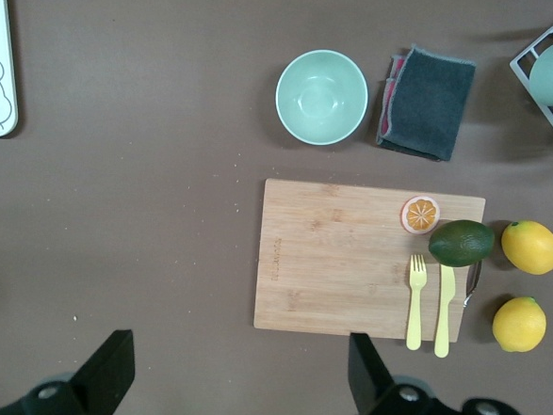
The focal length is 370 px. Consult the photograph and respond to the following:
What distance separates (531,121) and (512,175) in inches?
3.20

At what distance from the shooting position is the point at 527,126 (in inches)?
21.30

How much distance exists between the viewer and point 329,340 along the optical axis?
59.8cm

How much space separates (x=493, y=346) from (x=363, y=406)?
0.604m

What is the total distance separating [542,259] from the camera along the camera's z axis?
517mm

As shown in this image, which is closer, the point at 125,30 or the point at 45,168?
the point at 125,30

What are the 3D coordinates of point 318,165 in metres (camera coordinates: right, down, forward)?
(0.063, -0.063, 0.546)

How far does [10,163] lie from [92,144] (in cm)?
13.1

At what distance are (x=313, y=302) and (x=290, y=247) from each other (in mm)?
96

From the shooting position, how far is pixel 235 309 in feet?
1.924

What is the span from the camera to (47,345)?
1.948 feet

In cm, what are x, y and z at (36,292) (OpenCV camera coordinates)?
(-38.9, 13.7, 57.6)

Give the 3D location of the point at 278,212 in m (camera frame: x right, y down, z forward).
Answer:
(0.003, 0.007, 0.542)

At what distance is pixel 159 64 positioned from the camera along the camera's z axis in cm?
51.7

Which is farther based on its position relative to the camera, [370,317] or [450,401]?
[450,401]

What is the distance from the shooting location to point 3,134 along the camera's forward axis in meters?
0.524

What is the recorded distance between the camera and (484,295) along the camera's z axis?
0.588m

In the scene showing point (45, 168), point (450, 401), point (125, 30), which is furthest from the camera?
point (450, 401)

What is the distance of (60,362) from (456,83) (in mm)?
759

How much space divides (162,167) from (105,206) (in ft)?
0.358

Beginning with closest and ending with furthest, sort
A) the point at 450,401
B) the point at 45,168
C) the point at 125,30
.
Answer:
1. the point at 125,30
2. the point at 45,168
3. the point at 450,401

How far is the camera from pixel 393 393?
0.107 m
